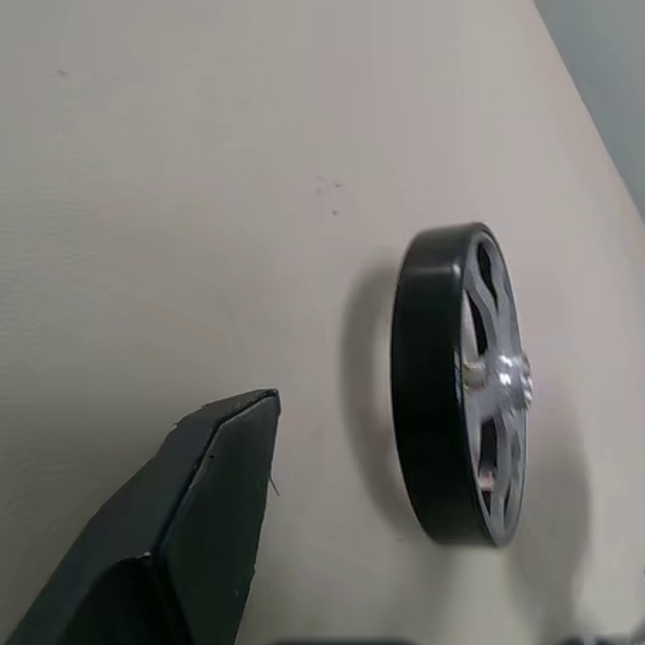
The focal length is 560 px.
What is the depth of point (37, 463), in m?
0.075
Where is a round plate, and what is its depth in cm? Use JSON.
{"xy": [461, 381], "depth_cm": 12.1}
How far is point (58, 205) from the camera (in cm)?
8.9
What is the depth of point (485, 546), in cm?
13.7
